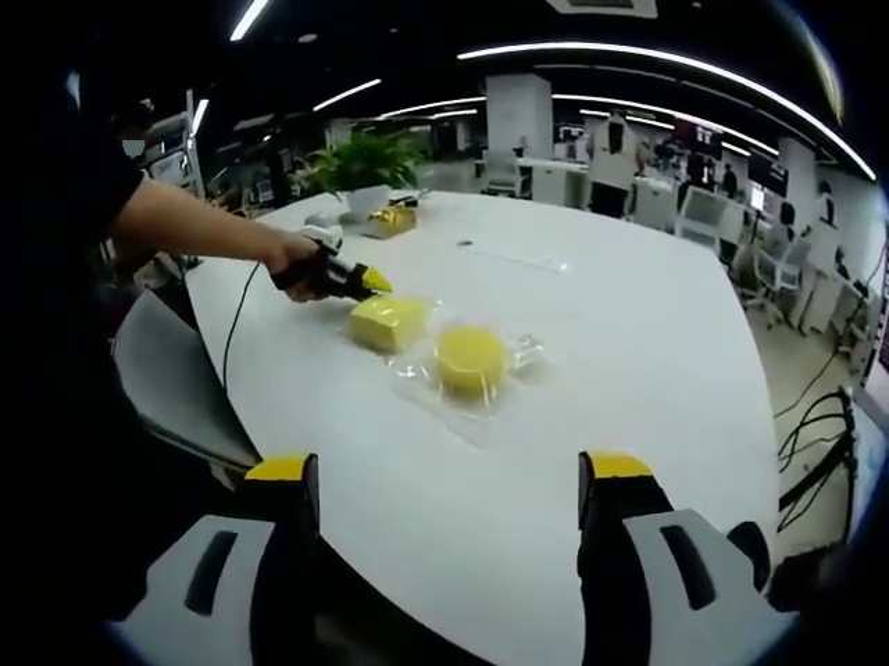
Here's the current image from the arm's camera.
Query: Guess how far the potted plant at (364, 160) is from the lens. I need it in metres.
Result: 0.776m
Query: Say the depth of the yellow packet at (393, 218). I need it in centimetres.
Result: 76.5cm
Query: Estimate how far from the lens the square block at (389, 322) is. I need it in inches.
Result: 14.4in
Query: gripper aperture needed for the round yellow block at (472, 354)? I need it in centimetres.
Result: 8.3cm
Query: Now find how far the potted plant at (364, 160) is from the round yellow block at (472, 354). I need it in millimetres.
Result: 771mm
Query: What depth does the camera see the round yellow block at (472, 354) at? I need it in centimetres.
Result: 31.3cm
